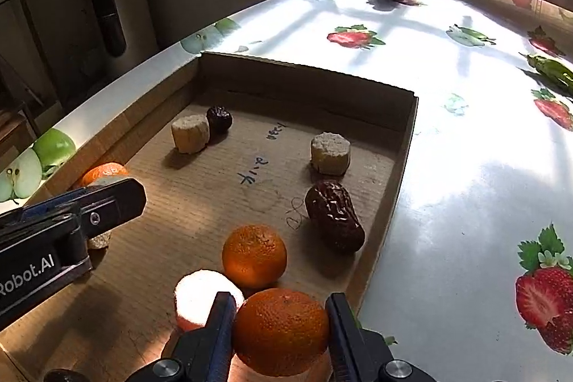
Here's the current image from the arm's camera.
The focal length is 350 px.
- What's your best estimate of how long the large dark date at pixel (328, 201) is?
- 0.043 meters
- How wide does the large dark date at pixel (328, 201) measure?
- 0.023 meters
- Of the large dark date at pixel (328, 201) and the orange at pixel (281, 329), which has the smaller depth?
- The orange
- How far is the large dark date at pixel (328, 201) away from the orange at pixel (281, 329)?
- 0.101 meters
